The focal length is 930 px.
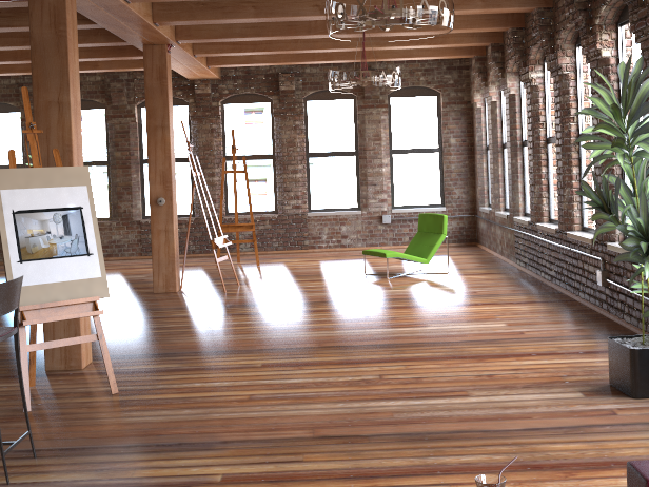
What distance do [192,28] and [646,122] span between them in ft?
23.6

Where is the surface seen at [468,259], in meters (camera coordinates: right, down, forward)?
(2.17, 0.24, 14.08)

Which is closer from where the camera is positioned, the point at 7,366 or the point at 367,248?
the point at 7,366

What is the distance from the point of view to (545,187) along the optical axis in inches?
450

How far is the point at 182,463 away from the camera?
16.1ft

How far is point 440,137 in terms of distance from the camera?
1647 cm

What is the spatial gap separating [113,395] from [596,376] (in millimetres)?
3276

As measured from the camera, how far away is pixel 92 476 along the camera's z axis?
15.6 ft

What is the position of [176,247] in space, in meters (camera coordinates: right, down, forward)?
(-1.85, 0.04, 11.77)

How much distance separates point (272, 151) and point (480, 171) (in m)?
3.69

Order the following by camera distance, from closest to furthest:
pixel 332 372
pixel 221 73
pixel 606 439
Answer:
1. pixel 606 439
2. pixel 332 372
3. pixel 221 73

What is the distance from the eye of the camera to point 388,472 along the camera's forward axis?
460cm

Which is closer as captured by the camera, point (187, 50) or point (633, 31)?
point (633, 31)

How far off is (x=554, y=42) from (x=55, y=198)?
19.2 feet

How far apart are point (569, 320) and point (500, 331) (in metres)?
0.79

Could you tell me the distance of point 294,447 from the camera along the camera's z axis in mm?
5078

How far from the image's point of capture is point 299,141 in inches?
644

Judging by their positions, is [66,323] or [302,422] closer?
[302,422]

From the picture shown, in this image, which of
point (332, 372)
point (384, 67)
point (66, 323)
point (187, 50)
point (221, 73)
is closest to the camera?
point (332, 372)

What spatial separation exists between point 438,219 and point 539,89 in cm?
223

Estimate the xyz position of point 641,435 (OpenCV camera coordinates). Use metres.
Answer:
(1.68, 1.02, 5.00)

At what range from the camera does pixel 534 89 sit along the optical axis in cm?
1141

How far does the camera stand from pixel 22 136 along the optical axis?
16.5 m
